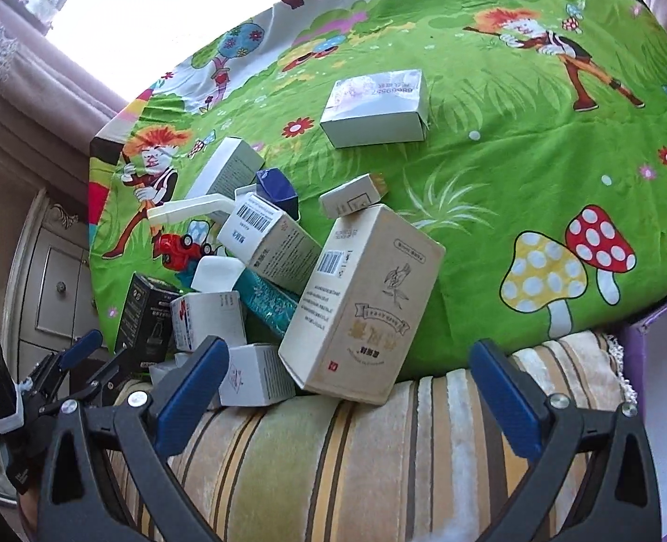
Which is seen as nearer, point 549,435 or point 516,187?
point 549,435

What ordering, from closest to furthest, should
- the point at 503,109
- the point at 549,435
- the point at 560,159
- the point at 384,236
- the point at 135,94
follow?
1. the point at 549,435
2. the point at 384,236
3. the point at 560,159
4. the point at 503,109
5. the point at 135,94

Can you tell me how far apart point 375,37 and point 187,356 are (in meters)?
0.44

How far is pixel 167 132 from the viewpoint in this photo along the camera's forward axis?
16.26 inches

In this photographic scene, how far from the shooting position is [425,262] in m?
0.15

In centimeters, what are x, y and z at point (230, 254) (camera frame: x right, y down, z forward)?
(-10.0, -1.5, 26.8)

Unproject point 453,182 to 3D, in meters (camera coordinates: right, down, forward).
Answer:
(0.090, -0.066, 0.196)

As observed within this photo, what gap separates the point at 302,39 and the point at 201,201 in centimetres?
40.8

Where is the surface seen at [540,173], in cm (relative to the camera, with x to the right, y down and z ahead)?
(15.5, -7.2, 16.8)

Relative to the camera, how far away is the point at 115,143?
35.3 cm

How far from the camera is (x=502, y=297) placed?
16.1 centimetres

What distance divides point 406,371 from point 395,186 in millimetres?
138

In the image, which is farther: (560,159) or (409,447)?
(560,159)

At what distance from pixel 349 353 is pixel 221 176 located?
0.701 ft

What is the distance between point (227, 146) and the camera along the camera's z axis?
264 mm

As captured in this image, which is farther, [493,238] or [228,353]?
[493,238]

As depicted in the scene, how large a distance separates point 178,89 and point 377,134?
1.629ft

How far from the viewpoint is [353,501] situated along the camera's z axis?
100 millimetres

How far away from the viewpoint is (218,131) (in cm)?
37.3

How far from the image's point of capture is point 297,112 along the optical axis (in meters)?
0.30

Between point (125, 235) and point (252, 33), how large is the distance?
44.4cm

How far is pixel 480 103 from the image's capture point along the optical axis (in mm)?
206

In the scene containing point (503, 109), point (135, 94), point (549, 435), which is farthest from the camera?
point (135, 94)
